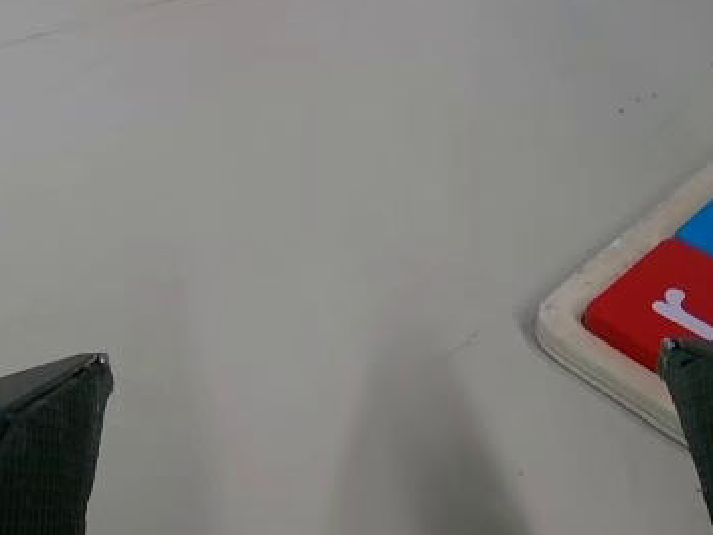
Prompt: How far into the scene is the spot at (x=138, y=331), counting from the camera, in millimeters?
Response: Roughly 182 mm

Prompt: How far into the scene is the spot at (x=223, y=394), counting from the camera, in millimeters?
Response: Roughly 166 mm

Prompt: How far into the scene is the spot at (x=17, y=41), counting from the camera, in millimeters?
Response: Roughly 304 mm

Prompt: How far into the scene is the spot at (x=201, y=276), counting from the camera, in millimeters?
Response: Roughly 194 mm

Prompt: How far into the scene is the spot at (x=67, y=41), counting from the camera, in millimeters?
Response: Roughly 299 mm

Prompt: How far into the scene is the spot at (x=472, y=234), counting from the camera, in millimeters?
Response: Roughly 197 mm

